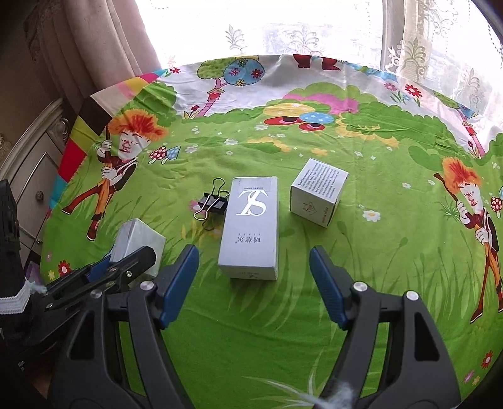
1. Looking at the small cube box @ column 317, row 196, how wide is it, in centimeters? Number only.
4.1
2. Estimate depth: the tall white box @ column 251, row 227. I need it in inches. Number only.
5.7
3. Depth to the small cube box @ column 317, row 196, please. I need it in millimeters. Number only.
147
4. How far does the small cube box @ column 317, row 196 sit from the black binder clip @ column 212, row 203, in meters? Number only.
0.100
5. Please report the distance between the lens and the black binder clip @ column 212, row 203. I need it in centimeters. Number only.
18.7
